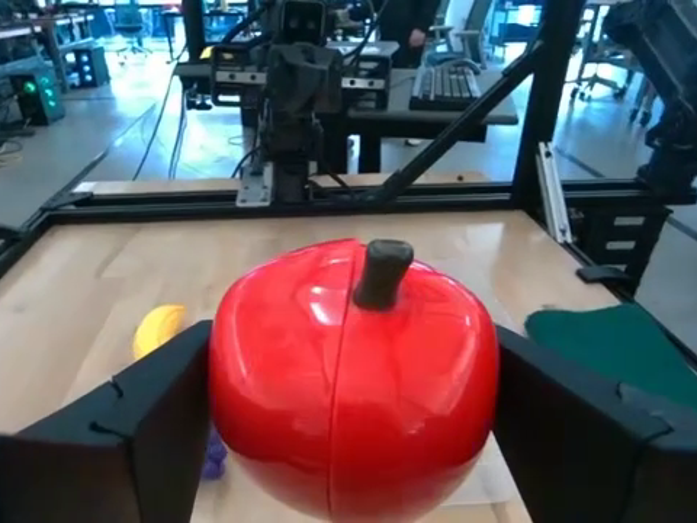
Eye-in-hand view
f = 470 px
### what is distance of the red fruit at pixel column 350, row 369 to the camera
In camera coordinates, the red fruit at pixel column 350, row 369 has a depth of 0.075 metres.

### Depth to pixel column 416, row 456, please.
Pixel column 416, row 456 lies at roughly 0.074 metres from the camera.

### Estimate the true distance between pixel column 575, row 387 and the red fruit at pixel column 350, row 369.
The red fruit at pixel column 350, row 369 lies at a distance from pixel column 575, row 387 of about 0.035 metres.

